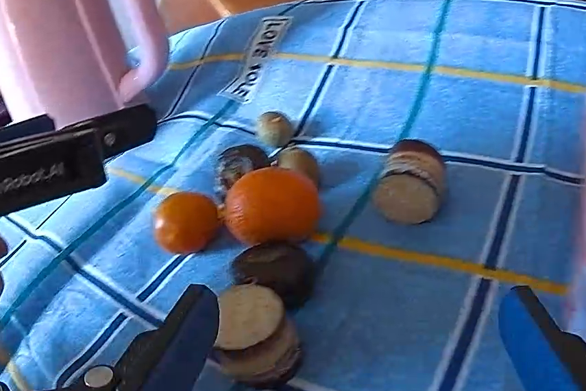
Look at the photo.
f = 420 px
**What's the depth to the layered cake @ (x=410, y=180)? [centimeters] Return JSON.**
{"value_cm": 19.9}

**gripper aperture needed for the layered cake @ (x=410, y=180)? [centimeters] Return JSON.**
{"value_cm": 3.3}

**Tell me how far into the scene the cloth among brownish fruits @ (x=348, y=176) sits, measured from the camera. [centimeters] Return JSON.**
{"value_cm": 25.3}

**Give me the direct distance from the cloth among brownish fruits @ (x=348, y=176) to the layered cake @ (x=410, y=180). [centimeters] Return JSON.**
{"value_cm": 6.2}

